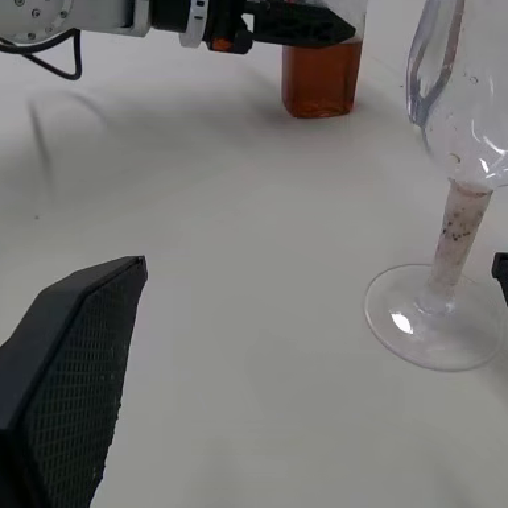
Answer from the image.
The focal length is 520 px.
If this image were rotated 180 degrees, on which side of the stem near (x=467, y=202) would the drink near (x=318, y=77) be, left or right?
Right.

Answer true or false: the stem near (x=467, y=202) is to the right of the drink near (x=318, y=77).
True.

